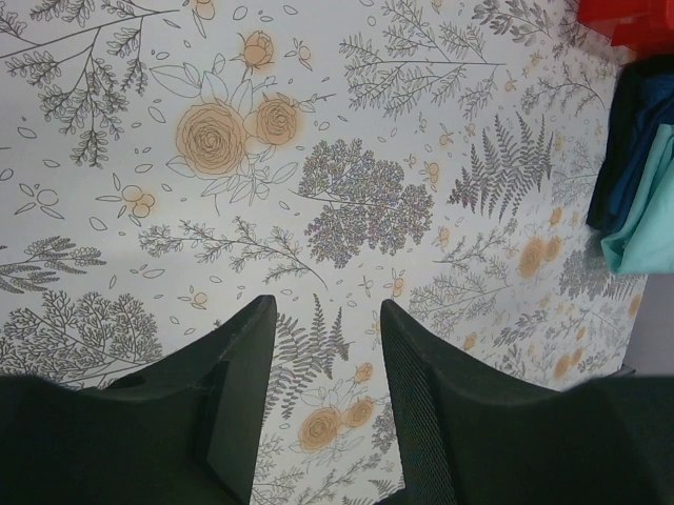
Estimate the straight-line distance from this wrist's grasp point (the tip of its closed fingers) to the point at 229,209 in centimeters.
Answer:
11.9

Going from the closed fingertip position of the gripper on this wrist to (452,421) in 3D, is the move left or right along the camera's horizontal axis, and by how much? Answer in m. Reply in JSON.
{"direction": "right", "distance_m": 0.020}

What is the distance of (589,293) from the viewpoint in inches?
21.88

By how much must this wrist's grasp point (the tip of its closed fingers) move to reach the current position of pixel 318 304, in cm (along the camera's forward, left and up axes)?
(14.9, 0.6, -1.7)

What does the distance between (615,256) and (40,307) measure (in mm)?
573

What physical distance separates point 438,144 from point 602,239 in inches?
12.45

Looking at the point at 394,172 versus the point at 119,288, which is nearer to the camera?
the point at 119,288

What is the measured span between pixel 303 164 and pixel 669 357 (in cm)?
76.7

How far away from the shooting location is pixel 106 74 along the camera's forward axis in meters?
0.192

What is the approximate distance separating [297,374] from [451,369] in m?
0.237

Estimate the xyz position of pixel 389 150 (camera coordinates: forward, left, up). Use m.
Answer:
(0.298, -0.044, 0.076)

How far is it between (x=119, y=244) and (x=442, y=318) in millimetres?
283

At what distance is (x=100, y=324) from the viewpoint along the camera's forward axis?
0.219 metres

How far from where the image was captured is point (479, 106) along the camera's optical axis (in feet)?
1.113

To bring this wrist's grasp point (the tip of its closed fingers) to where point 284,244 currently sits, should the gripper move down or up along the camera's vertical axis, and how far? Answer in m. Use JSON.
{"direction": "up", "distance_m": 0.026}

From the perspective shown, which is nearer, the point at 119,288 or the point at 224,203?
the point at 119,288

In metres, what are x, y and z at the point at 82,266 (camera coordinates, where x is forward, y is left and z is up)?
(0.208, 0.125, -0.005)

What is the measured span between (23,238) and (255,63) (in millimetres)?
147

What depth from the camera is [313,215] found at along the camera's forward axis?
276 millimetres

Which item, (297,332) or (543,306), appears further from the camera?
(543,306)

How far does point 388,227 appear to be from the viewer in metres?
0.317

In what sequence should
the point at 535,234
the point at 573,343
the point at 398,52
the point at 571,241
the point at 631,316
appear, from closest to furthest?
1. the point at 398,52
2. the point at 535,234
3. the point at 571,241
4. the point at 573,343
5. the point at 631,316

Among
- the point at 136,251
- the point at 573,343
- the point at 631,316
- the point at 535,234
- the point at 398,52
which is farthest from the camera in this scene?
the point at 631,316

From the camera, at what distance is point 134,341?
0.232m

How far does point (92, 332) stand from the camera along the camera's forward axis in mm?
218

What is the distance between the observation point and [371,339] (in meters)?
0.340

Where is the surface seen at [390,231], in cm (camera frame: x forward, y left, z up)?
(32.0, -4.7, 1.9)
